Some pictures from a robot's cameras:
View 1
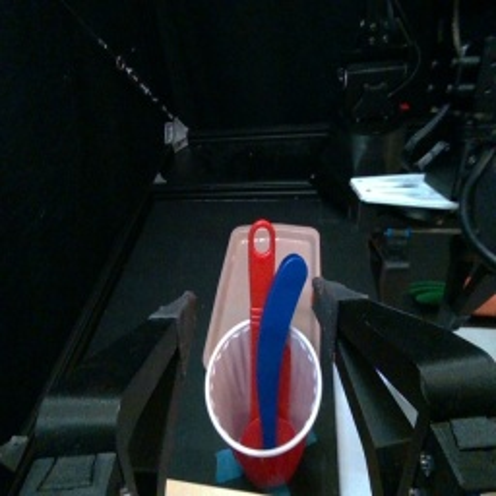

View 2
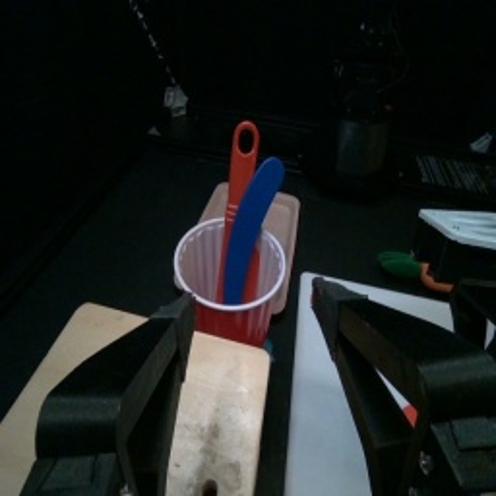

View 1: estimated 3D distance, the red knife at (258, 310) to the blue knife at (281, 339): 3.0 cm
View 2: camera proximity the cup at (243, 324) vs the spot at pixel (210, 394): The spot at pixel (210, 394)
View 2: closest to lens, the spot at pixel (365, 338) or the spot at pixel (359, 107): The spot at pixel (365, 338)
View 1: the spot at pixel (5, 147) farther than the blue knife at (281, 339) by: 7.3 cm
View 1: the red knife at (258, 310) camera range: 29.2 cm
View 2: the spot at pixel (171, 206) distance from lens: 53.3 cm
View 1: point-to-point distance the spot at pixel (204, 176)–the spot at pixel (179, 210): 9.2 cm
